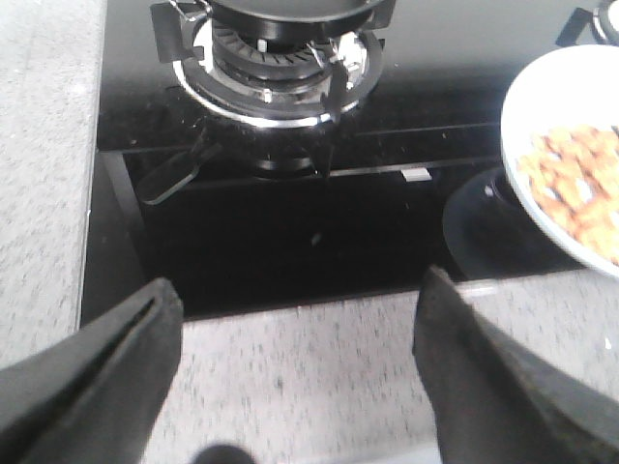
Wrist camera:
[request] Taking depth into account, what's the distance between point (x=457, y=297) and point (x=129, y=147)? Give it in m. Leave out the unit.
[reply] 0.310
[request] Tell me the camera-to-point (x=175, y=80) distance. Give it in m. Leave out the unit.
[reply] 0.400
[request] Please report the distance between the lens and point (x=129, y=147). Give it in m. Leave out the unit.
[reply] 0.353
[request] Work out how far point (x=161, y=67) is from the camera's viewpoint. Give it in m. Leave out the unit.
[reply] 0.408
